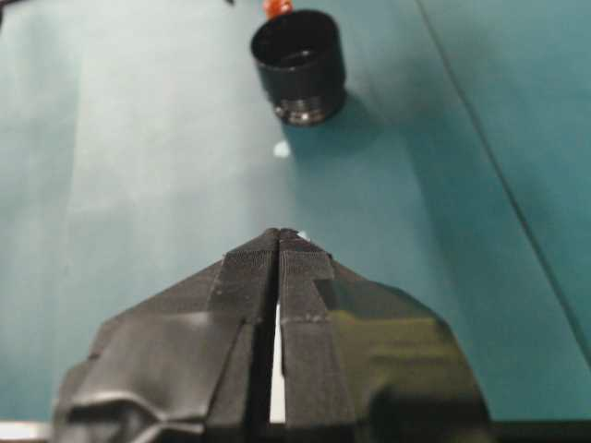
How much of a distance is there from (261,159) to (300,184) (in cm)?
4.6

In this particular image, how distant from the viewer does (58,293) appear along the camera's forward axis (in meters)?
0.438

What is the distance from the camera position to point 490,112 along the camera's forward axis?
18.11 inches

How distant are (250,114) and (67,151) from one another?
0.175 metres

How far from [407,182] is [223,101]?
7.78 inches

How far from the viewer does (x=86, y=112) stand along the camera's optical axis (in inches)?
22.03

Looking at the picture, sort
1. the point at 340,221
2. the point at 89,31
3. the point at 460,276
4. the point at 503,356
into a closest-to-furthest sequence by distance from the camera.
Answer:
the point at 503,356
the point at 460,276
the point at 340,221
the point at 89,31

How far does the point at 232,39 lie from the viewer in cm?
58.1

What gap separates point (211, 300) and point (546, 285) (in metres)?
0.331

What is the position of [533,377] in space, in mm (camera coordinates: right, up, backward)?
(132, -75, -335)

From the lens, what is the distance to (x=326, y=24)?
47.7 cm

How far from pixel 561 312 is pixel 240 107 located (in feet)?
1.047

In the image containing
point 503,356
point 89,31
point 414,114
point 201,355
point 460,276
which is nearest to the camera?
point 201,355

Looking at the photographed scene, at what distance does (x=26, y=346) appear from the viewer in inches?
16.38

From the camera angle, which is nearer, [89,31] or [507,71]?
[507,71]

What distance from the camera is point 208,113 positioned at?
522 mm

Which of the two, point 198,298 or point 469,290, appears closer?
point 198,298

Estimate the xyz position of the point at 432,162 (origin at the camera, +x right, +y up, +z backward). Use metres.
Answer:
(0.095, 0.065, -0.440)

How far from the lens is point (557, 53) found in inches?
19.04

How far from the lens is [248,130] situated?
0.499 metres

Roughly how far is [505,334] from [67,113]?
455mm

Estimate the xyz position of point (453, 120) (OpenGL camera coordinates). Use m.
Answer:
(0.117, 0.103, -0.462)
